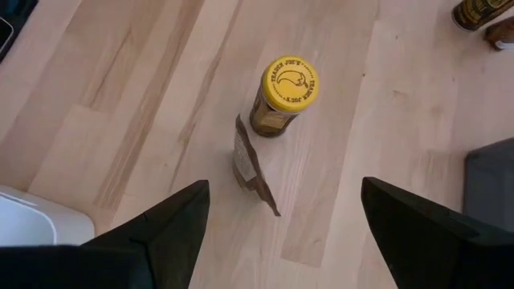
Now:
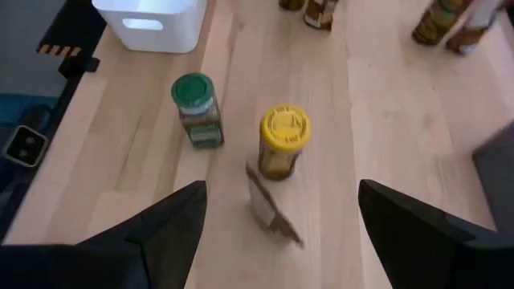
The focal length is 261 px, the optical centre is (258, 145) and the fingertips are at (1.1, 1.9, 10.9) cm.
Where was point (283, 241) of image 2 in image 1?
[257, 201]
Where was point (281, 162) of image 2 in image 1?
[275, 119]
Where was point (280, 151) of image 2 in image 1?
[278, 108]
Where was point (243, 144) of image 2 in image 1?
[239, 88]
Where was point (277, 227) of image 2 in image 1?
[255, 187]
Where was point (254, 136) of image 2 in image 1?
[252, 83]
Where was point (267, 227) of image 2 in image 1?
[245, 182]
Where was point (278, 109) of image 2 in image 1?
[287, 61]
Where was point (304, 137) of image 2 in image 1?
[308, 100]
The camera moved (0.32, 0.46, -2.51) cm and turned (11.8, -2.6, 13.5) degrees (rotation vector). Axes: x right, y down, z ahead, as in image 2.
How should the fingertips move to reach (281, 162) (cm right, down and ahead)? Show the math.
Same point in image 1: (275, 119)
Lens distortion: small
Corrected for the turn = (275, 119) rotated by (-11.8, 2.6, -13.5) degrees = (287, 168)
Parallax in x = 287 − 281 = 6 px, too small to triangulate
Depth by eye ≈ 28.1 cm
Right of the camera = (x − centre x) × depth ÷ focal length = (281 − 258) × 28.1 ÷ 261 = 2.5 cm
Down from the camera = (y − centre y) × depth ÷ focal length = (162 − 145) × 28.1 ÷ 261 = 1.8 cm
From the fingertips = (right, down, depth) − fingertips = (2.5, 1.8, 28.1) − (1.1, 1.9, 10.9) = (1.4, -0.1, 17.2) cm
Would closing now pinch that exact spot? no
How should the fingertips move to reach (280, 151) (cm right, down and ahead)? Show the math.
Same point in image 1: (278, 108)
Lens distortion: small
Corrected for the turn = (278, 108) rotated by (-11.8, 2.6, -13.5) degrees = (287, 156)
Parallax in x = 287 − 280 = 7 px, too small to triangulate
Depth by eye ≈ 24.7 cm
Right of the camera = (x − centre x) × depth ÷ focal length = (280 − 258) × 24.7 ÷ 261 = 2.1 cm
Down from the camera = (y − centre y) × depth ÷ focal length = (151 − 145) × 24.7 ÷ 261 = 0.6 cm
From the fingertips = (right, down, depth) − fingertips = (2.1, 0.6, 24.7) − (1.1, 1.9, 10.9) = (1.0, -1.3, 13.8) cm
Would closing now pinch that exact spot? no
